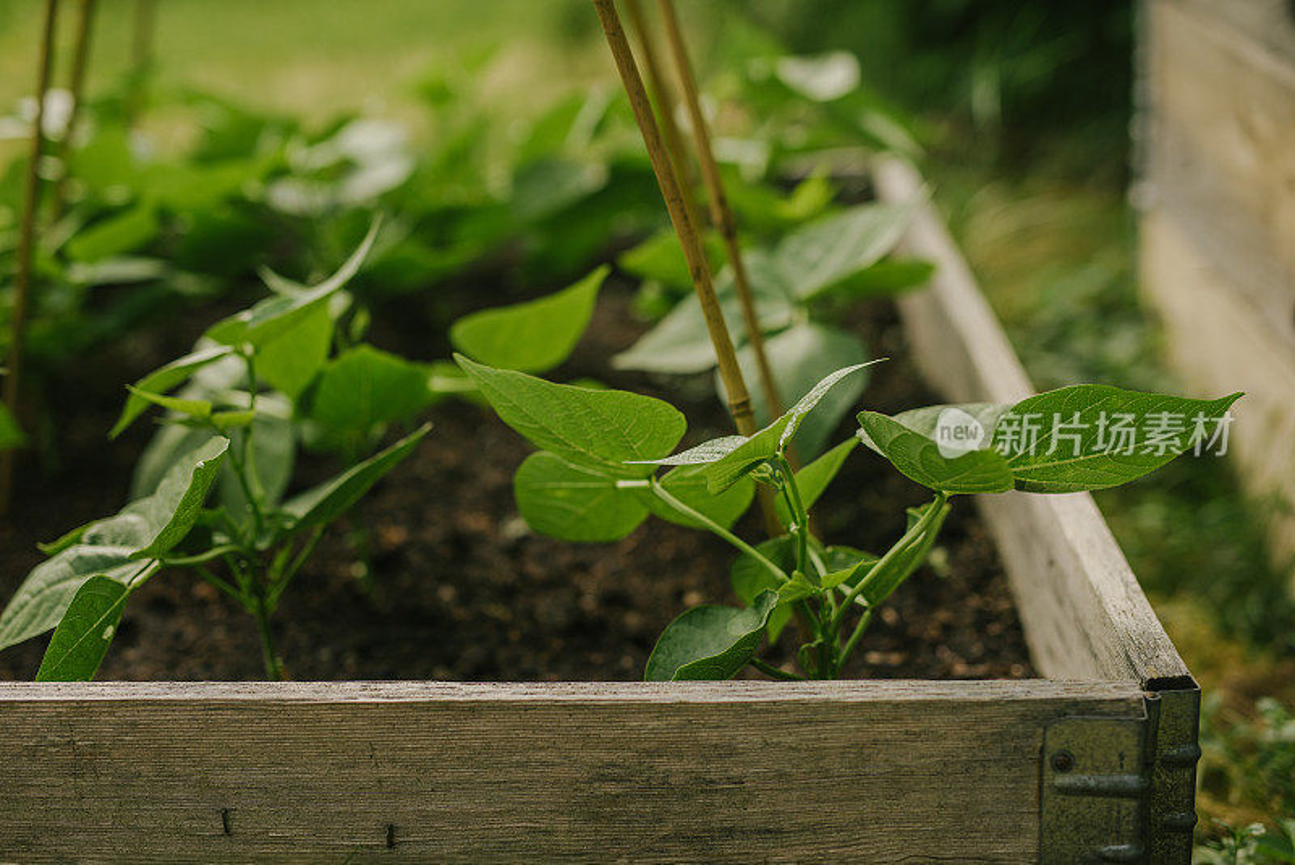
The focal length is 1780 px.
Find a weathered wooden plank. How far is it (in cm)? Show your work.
Location: (1023, 525)
Edges: (883, 166), (1120, 676)
Apparent span = √((1120 - 883)² + (676 - 166)²) = 562 px
True span ≈ 27.9 cm
Distance = focal length · true span / apparent span = 1780 · 27.9 / 562 = 88.4 cm
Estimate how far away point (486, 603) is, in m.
1.003
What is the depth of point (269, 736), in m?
0.743
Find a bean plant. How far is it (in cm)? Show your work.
Location: (800, 564)
Edges: (522, 512), (1221, 421)
Apparent span = √((1221 - 522)² + (512 - 421)²) = 705 px
True span ≈ 29.7 cm
Distance = focal length · true span / apparent span = 1780 · 29.7 / 705 = 75.0 cm
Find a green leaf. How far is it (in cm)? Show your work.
Location: (1095, 436)
Edges: (997, 449), (1240, 394)
Apparent span = √((1240 - 997)² + (449 - 394)²) = 249 px
True span ≈ 9.9 cm
Distance = focal length · true span / apparent span = 1780 · 9.9 / 249 = 70.8 cm
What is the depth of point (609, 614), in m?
0.991
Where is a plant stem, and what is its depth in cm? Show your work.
Location: (892, 556)
Edges: (829, 626), (946, 496)
Apparent span = √((946 - 829)² + (626 - 496)²) = 175 px
True span ≈ 7.3 cm
Distance = focal length · true span / apparent span = 1780 · 7.3 / 175 = 74.3 cm
